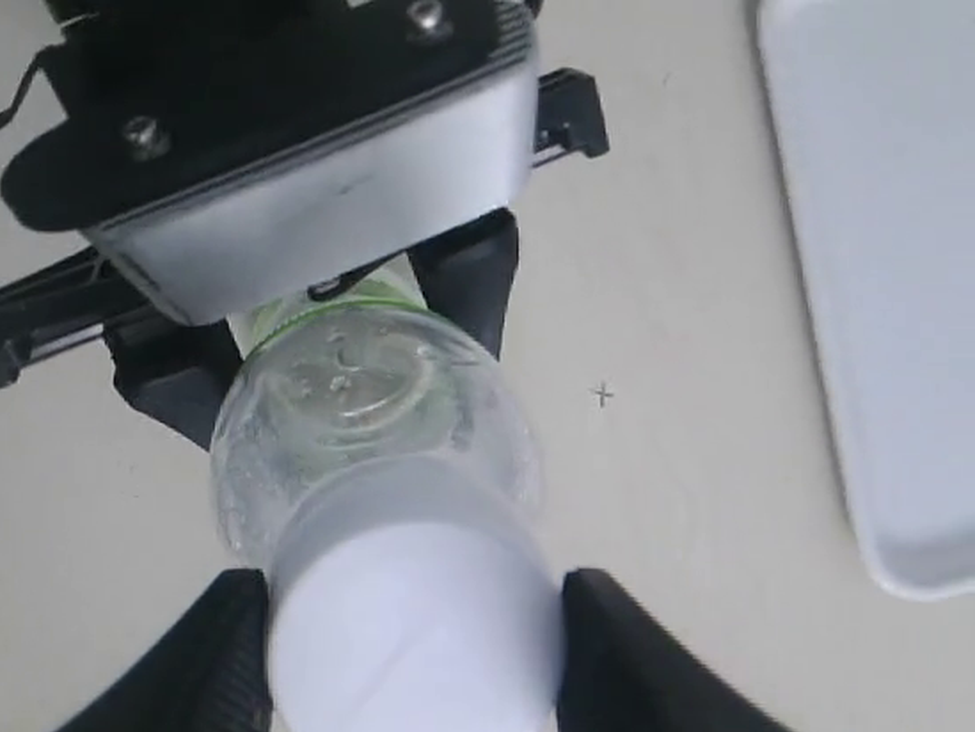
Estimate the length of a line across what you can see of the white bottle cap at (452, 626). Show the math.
True size ≈ 3.7 cm
Endpoints: (270, 626), (562, 626)
Apparent size = 562 - 270 = 292 px
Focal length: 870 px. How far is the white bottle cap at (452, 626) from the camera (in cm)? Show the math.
Depth = focal length × true size / apparent size = 870 × 3.7 / 292 = 11.0 cm
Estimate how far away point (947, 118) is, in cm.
37.0
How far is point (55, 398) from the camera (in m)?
0.330
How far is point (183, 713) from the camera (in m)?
0.081
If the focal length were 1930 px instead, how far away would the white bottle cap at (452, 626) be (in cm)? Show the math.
Depth = focal length × true size / apparent size = 1930 × 3.7 / 292 = 24.5 cm
